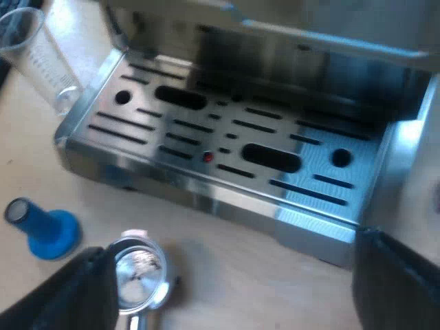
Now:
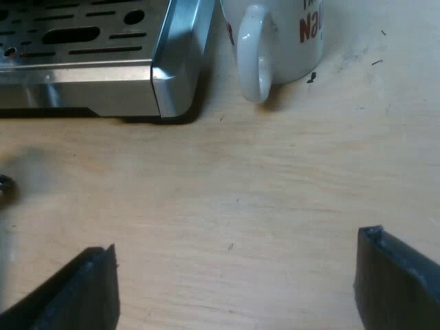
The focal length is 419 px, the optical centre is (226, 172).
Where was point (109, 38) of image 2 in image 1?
[313, 177]
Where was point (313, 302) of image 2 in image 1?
out of view
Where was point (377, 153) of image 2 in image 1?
out of view
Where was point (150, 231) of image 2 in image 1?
out of view
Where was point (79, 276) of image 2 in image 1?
on the gripper
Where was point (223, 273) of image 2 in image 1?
out of view
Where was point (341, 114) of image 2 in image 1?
out of view
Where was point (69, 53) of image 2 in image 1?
[268, 180]
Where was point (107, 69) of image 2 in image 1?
[308, 217]
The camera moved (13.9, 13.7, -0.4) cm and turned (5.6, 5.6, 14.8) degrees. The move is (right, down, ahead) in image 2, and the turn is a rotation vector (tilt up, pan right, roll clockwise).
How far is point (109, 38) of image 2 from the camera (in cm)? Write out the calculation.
In image 1: (313, 177)
Lens distortion: small
Corrected for the turn = (313, 177) rotated by (-5.6, -5.6, -14.8) degrees = (275, 200)
Shift in x = 275 - 109 = 166 px
Pixels from centre = 275 - 226 = 49 px
Depth = (focal length × move right - pixels from centre × move ahead) / shift = (419 × 13.9 - 49 × (-0.4)) / 166 = (5824.1 - (-19.6)) / 166 = 5843.7 / 166 = 35.2 cm
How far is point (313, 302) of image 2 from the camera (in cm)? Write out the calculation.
In image 1: out of view, so can't triangulate
Depth ≈ 27.0 cm
